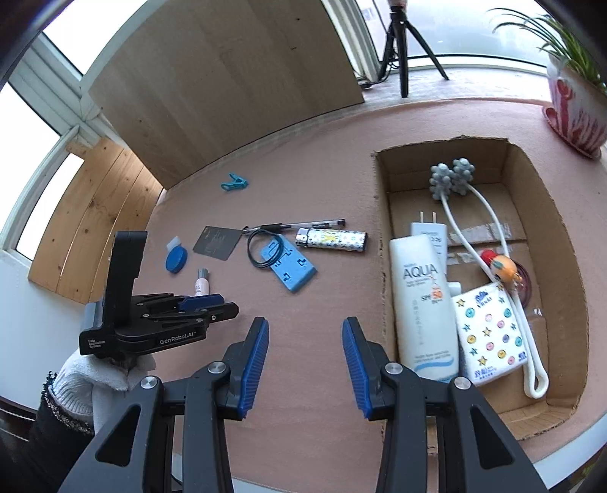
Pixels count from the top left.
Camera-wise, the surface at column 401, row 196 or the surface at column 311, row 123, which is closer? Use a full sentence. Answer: Of the surface at column 401, row 196 and the surface at column 311, row 123, the lower depth value goes to the surface at column 401, row 196.
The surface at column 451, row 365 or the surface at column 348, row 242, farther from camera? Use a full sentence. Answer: Of the surface at column 451, row 365 and the surface at column 348, row 242, the more distant from the viewpoint is the surface at column 348, row 242.
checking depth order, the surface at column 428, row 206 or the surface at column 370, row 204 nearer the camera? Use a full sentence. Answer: Measured from the camera, the closer of the surface at column 428, row 206 and the surface at column 370, row 204 is the surface at column 428, row 206.
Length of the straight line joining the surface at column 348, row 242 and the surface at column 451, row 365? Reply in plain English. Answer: Straight-line distance, the surface at column 348, row 242 to the surface at column 451, row 365: 15.6 cm.
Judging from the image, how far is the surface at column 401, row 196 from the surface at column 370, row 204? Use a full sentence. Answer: The distance of the surface at column 401, row 196 from the surface at column 370, row 204 is about 3.9 cm.
